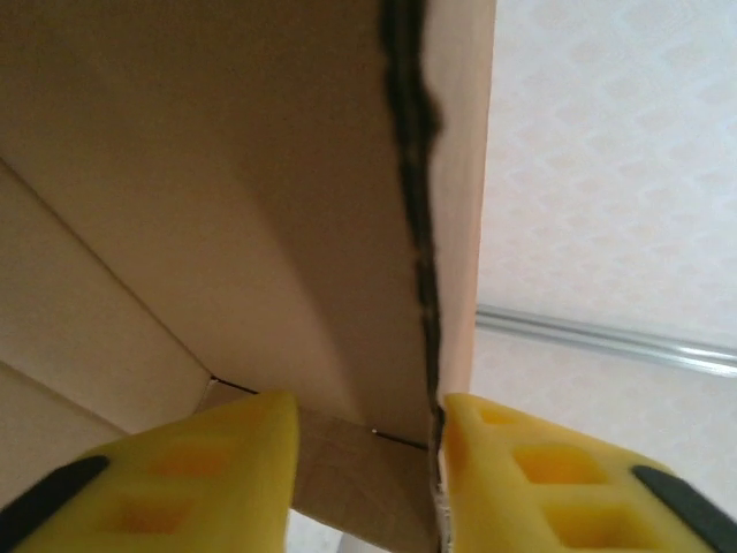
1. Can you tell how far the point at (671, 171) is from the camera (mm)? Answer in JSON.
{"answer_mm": 445}
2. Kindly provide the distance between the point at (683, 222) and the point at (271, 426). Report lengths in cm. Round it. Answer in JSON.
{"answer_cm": 57}
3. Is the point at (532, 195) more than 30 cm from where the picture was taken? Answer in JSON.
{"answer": true}
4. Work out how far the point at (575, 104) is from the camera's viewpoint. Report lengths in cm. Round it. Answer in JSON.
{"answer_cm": 42}
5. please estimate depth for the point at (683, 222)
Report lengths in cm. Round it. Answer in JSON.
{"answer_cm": 50}
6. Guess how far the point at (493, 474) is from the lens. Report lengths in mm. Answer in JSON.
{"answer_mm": 62}
